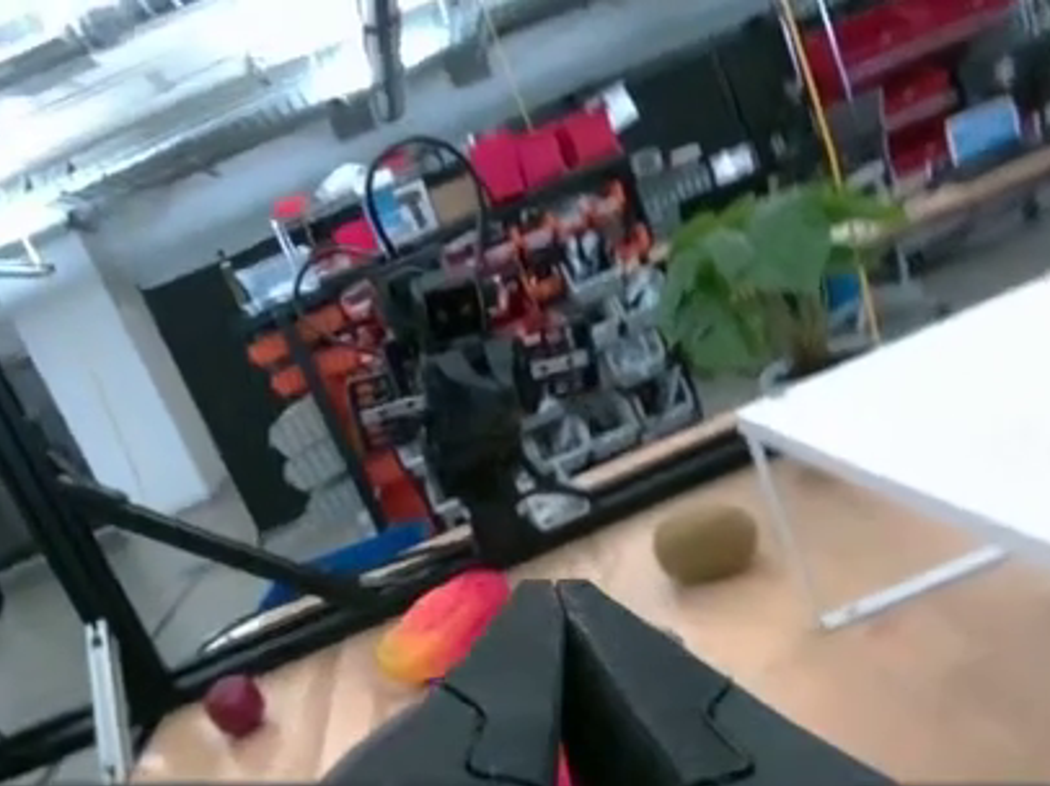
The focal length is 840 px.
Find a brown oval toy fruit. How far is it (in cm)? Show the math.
Position in the image: (709, 533)
Endpoints: (655, 544), (756, 544)
Span in the image = 756 − 655 = 101 px
Physical span ≈ 6.8 cm
Depth = focal length × physical span ÷ span in the image = 840 × 6.8 ÷ 101 = 56.6 cm
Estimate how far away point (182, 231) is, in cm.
484.8
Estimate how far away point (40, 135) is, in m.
4.267
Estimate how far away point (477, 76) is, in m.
4.674
